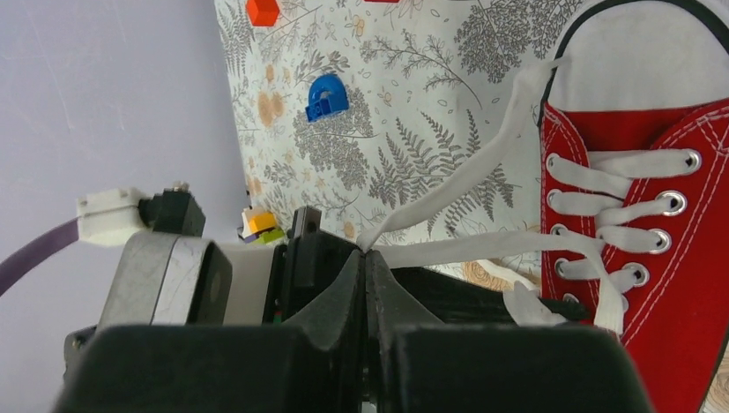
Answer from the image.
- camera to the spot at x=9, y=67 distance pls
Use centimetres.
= 50.1
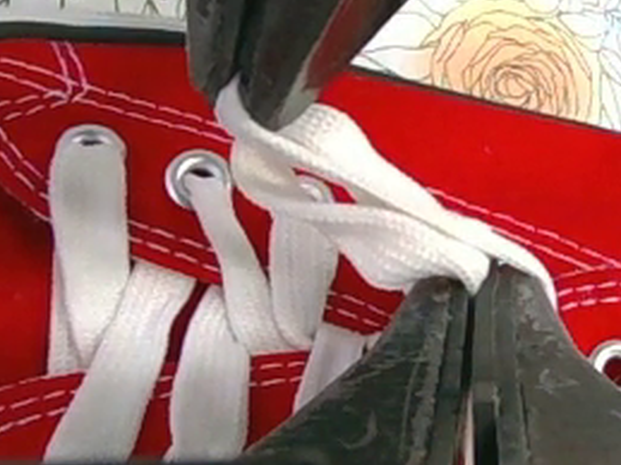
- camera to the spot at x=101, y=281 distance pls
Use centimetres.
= 15.5
